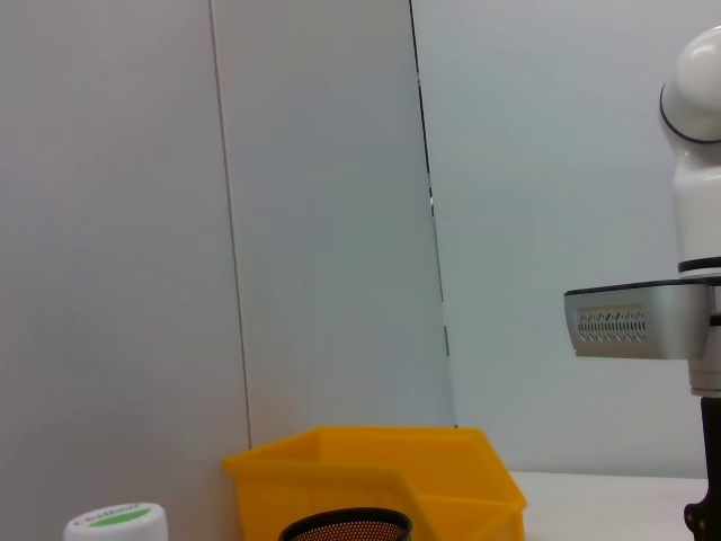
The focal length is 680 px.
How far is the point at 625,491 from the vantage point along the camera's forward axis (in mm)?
773

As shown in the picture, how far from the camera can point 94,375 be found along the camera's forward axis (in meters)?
0.523

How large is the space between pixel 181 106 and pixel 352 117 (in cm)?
28.0

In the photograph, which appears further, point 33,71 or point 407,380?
point 407,380

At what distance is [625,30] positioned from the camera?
0.877 metres

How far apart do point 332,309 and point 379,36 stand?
402mm

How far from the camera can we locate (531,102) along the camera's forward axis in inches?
36.78

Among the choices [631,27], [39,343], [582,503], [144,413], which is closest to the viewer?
[39,343]

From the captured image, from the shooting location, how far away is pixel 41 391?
48.8 cm

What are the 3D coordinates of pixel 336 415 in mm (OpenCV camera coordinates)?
(-18, 156, 754)

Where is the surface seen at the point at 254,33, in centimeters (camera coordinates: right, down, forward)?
(-10.3, -25.1, 72.3)

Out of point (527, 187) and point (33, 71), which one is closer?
point (33, 71)

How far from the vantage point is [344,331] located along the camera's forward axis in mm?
785

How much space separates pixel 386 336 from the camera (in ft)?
2.814

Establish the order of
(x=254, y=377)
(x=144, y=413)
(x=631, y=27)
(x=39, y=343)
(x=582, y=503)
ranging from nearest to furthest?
(x=39, y=343)
(x=144, y=413)
(x=254, y=377)
(x=582, y=503)
(x=631, y=27)

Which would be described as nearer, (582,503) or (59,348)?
(59,348)

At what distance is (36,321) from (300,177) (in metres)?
0.344

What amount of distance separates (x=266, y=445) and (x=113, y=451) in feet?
0.497

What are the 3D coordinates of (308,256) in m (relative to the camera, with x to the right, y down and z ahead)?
(-0.049, -0.019, 0.750)

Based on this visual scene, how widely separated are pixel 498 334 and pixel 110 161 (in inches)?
22.72

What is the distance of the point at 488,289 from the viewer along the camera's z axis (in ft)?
3.121

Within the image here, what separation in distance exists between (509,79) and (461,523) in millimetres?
610

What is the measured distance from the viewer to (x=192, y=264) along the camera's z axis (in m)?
0.614
